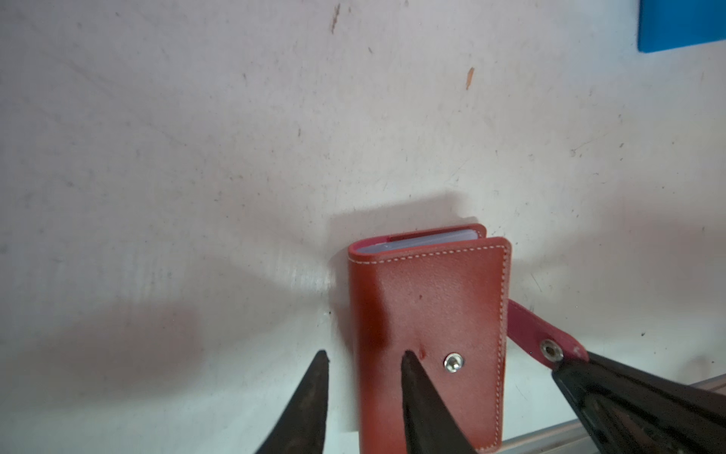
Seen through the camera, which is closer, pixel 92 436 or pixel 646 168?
pixel 92 436

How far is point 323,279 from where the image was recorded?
113mm

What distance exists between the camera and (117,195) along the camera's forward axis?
81mm

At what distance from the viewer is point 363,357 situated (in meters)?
0.106

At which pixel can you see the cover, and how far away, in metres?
(432,294), 0.105 metres

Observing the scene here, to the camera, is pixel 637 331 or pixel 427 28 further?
pixel 637 331

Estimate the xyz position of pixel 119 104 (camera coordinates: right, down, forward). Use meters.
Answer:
(-0.076, -0.034, 0.078)

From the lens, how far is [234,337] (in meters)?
0.104

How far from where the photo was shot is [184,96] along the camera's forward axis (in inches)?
3.27

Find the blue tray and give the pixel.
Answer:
[680, 24]

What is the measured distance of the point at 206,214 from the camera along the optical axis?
0.092 meters

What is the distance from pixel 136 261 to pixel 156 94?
0.171 ft

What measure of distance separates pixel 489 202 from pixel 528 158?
3.5 centimetres

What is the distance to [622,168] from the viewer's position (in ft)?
0.608

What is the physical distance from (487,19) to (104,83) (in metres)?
0.152

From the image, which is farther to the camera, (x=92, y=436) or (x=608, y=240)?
(x=608, y=240)

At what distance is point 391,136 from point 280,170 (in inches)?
1.96

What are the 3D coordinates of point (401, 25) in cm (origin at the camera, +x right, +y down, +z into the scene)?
(1.5, -7.7, 10.5)

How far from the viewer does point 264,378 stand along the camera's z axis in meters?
0.111
